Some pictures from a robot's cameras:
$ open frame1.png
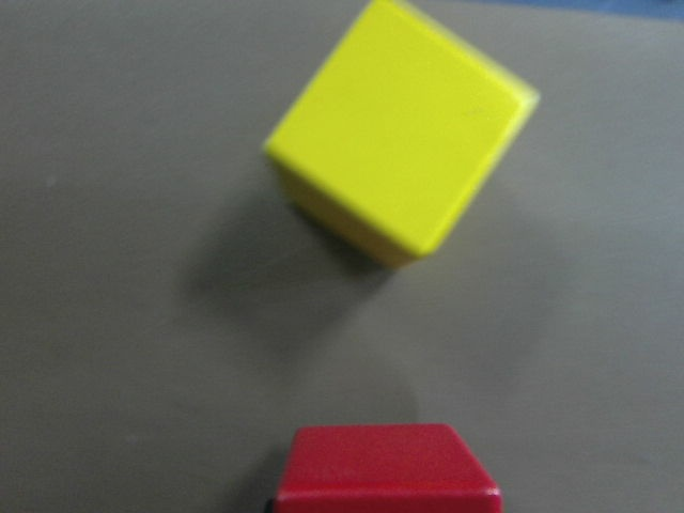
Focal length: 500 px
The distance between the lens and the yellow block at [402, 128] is 12.1 centimetres.
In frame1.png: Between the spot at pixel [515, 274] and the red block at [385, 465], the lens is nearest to the red block at [385, 465].
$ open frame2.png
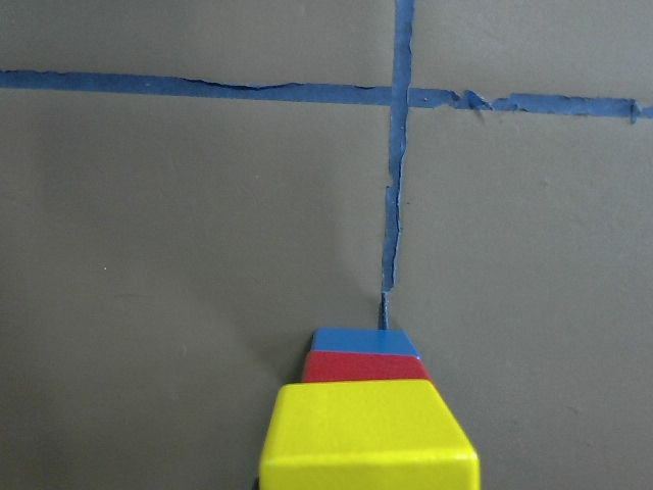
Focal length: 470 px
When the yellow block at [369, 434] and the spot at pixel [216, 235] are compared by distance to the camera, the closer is the yellow block at [369, 434].
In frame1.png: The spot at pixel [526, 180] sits 17.1 centimetres from the camera.
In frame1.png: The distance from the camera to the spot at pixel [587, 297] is 16.9 centimetres.
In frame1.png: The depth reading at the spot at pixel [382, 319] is 16.7 centimetres.
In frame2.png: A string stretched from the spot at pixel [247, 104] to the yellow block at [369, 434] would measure 18.5 centimetres.
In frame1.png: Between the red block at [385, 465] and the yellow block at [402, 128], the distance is 8.1 centimetres.
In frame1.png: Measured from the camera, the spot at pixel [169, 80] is 17.1 centimetres away.
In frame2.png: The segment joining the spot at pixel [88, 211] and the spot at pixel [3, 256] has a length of 5.4 centimetres.
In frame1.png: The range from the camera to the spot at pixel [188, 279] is 16.7 centimetres.
